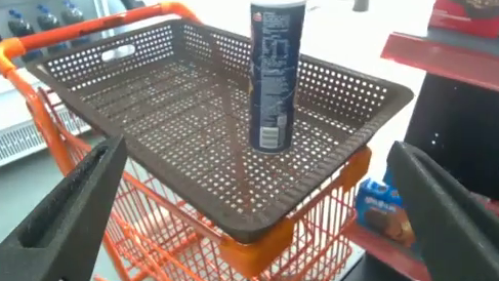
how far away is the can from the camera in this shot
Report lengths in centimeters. 37.1 centimeters
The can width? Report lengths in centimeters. 5.8 centimeters
